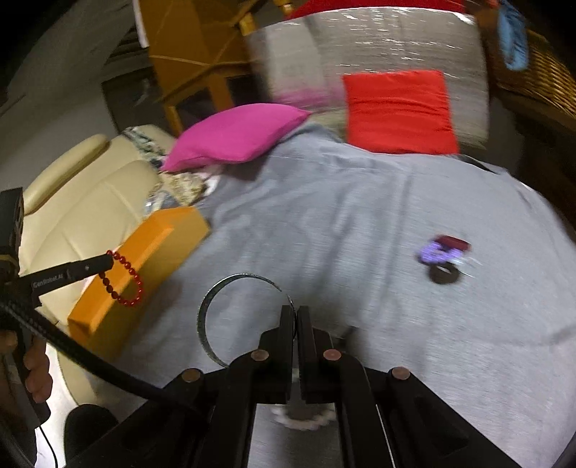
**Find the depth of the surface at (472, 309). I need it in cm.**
about 18.0 cm

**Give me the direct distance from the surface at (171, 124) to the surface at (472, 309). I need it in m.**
about 1.314 m

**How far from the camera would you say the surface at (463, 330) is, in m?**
about 0.169 m

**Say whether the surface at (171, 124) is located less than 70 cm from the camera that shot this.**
nope

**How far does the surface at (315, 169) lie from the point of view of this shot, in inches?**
about 20.4 in

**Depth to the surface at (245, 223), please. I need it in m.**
about 0.423 m

